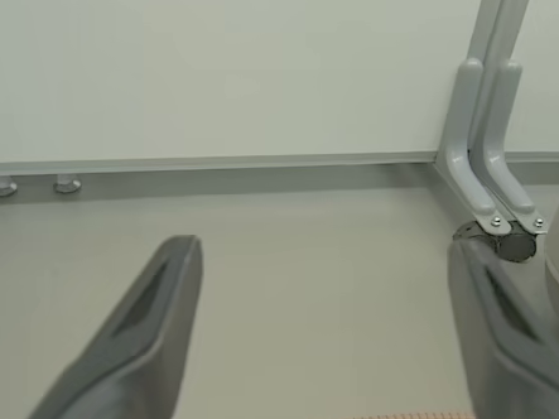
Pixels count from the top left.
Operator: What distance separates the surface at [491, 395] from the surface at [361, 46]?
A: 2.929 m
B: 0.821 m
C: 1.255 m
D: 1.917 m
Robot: B
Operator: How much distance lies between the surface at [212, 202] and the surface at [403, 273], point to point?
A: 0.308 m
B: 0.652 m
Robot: A
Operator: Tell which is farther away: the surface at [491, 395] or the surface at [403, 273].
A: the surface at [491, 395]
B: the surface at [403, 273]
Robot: B
